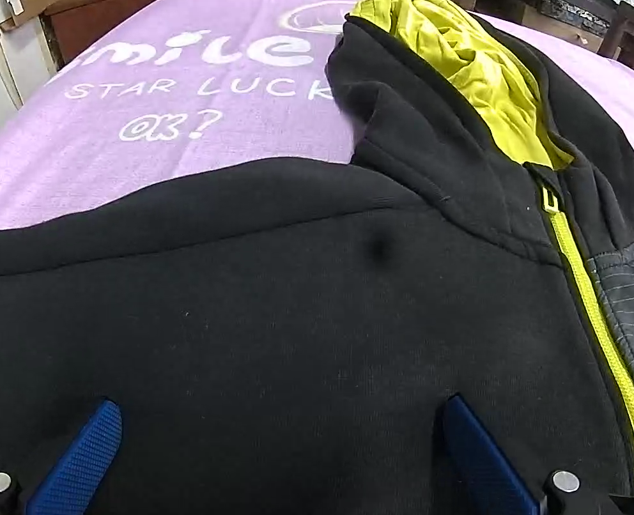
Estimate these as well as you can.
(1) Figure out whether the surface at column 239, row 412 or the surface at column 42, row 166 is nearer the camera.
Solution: surface at column 239, row 412
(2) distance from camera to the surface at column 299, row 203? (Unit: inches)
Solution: 5.8
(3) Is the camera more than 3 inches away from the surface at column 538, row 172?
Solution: yes
